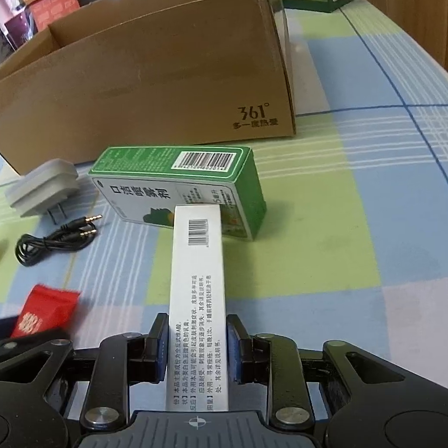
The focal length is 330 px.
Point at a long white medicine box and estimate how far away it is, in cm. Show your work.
Location: (198, 291)
Edge pixels: (169, 308), (225, 308)
Size in pixels = 225 - 169 = 56 px
Physical size ~ 2.4 cm
Depth = focal length * physical size / size in pixels = 330 * 2.4 / 56 = 14.1 cm
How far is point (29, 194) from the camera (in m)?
0.256
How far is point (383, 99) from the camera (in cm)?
24.9
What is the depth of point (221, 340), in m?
0.127
